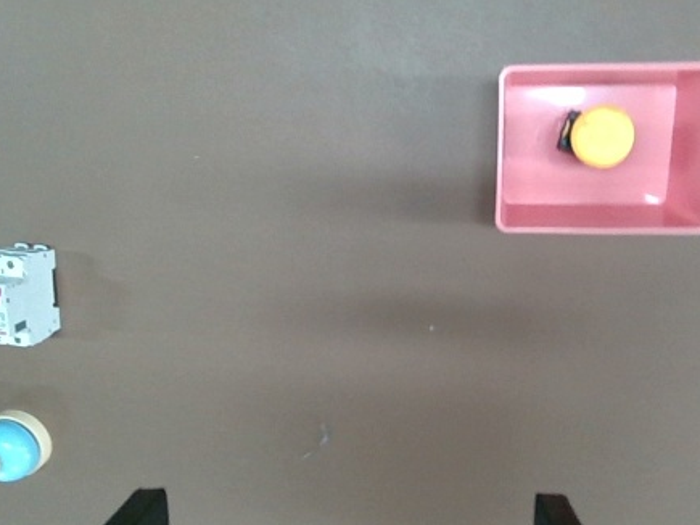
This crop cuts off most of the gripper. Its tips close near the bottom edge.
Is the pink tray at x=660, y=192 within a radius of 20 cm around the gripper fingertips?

No

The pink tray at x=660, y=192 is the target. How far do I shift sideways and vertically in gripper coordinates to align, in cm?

21.6 cm right; 9.2 cm up

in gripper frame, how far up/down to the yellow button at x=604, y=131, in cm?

12.8 cm up

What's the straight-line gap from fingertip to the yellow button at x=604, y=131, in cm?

About 30.8 cm

